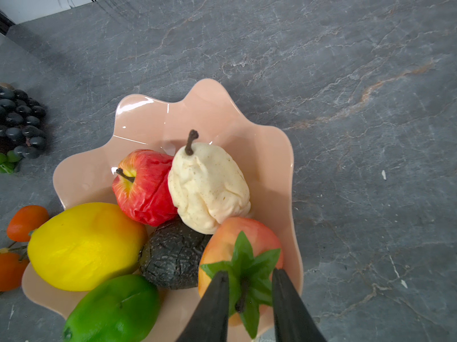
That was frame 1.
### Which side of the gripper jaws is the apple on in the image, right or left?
Left.

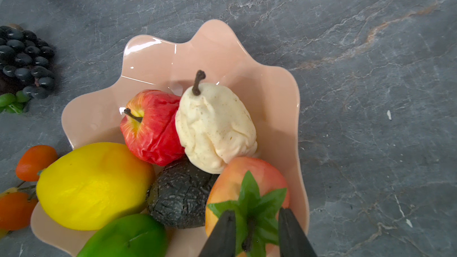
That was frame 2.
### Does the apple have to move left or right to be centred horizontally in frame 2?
Right.

